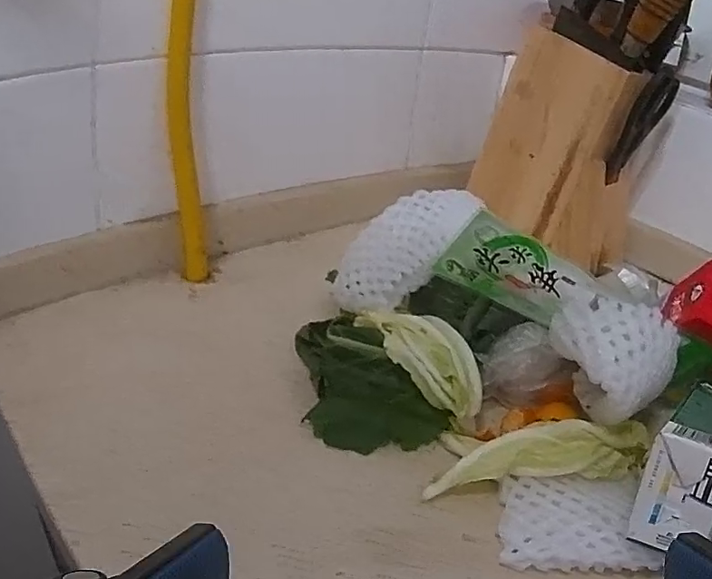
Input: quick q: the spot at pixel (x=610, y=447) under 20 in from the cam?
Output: Yep.
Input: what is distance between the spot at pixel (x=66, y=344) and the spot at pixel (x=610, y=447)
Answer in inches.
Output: Roughly 13.6 in.
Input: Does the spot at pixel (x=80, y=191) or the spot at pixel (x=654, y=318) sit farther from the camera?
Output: The spot at pixel (x=80, y=191).
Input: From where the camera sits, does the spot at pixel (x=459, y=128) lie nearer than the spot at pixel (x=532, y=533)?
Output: Nope.
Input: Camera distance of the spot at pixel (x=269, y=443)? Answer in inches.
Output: Roughly 14.1 in.
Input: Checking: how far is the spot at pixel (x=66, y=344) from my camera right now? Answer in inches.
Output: Roughly 16.9 in.
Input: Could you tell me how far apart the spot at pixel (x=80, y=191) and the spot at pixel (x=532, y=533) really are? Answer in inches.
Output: Roughly 15.4 in.
